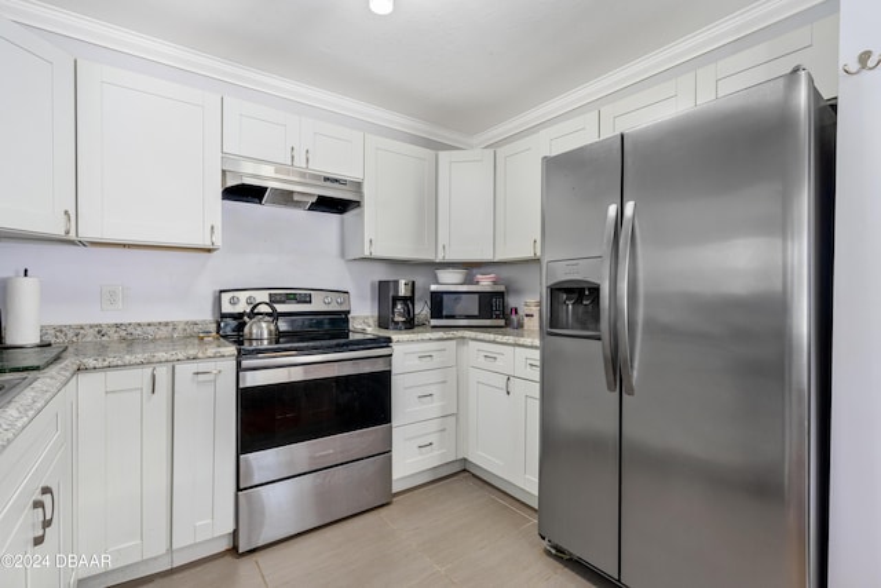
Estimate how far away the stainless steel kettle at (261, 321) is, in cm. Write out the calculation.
Endpoints: (261, 301), (261, 344)
Real size ≈ 22.7 cm
Size in the image = 344 − 301 = 43 px
Focal length ≈ 410 px
Depth = focal length × real size / size in the image = 410 × 22.7 / 43 = 216.4 cm
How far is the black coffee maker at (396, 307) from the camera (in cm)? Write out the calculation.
Endpoints: (396, 279), (396, 329)
Real size ≈ 33.0 cm
Size in the image = 329 − 279 = 50 px
Depth = focal length × real size / size in the image = 410 × 33.0 / 50 = 270.6 cm
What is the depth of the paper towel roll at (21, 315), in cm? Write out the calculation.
Endpoints: (22, 275), (22, 346)
Real size ≈ 30.0 cm
Size in the image = 346 − 275 = 71 px
Depth = focal length × real size / size in the image = 410 × 30.0 / 71 = 173.2 cm
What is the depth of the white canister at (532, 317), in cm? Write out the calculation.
Endpoints: (532, 299), (531, 331)
Real size ≈ 21.1 cm
Size in the image = √((532 − 531)² + (331 − 299)²) = 32 px
Depth = focal length × real size / size in the image = 410 × 21.1 / 32 = 270.3 cm
